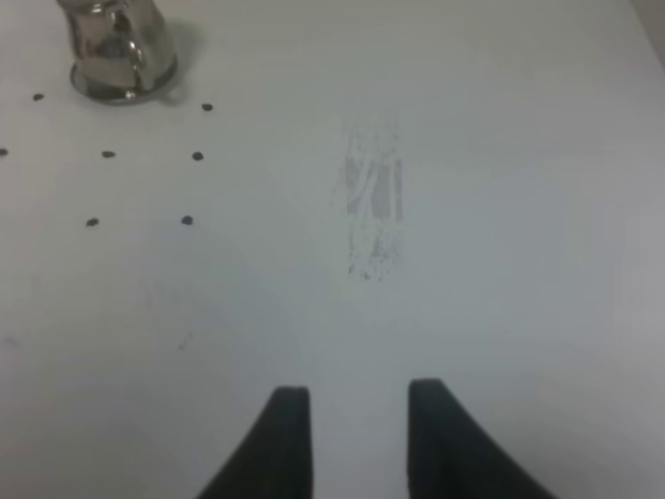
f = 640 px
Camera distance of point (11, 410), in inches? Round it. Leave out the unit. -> 15
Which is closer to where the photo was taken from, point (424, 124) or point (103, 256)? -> point (103, 256)
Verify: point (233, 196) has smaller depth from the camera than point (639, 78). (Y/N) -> Y
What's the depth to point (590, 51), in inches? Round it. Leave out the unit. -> 24
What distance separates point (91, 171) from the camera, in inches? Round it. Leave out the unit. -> 20
